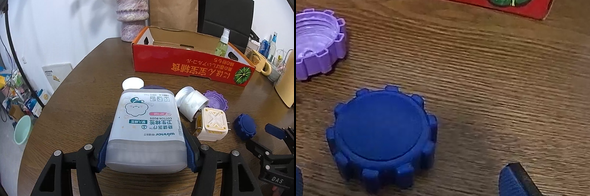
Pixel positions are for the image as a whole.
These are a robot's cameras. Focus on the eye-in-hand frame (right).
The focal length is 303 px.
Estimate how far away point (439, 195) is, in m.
0.133
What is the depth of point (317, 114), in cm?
16.5
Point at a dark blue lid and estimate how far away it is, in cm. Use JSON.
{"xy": [381, 137], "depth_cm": 13.5}
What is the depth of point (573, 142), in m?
0.147
